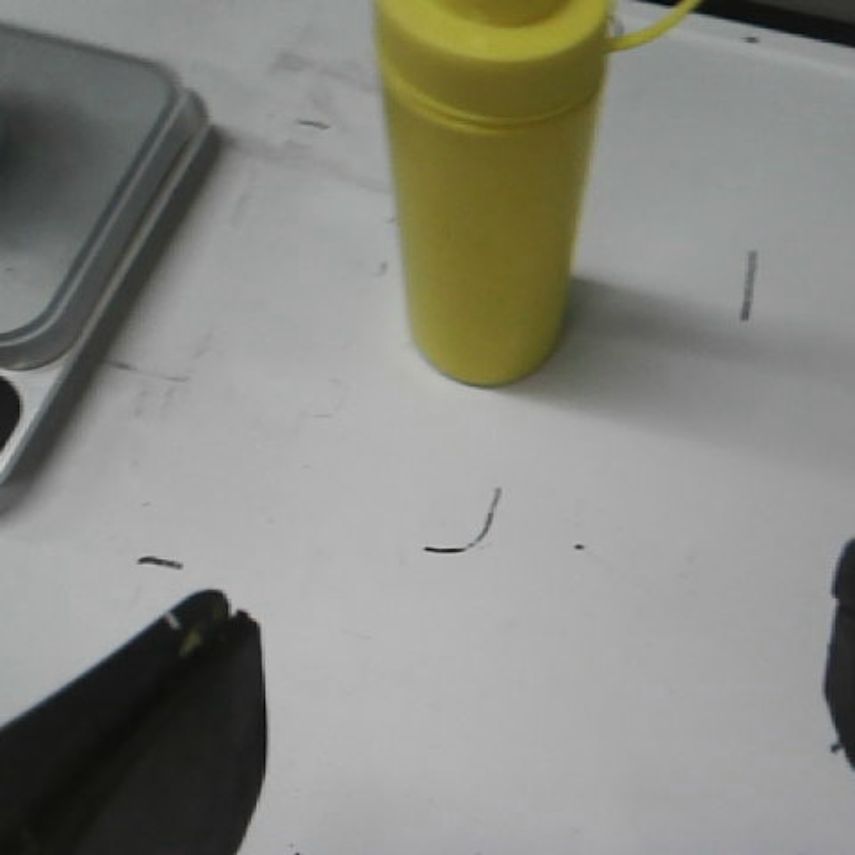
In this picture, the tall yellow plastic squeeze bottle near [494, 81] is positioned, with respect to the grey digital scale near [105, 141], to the right.
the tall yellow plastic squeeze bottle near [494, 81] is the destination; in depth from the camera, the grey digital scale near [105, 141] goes closer
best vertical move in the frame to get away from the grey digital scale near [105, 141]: down
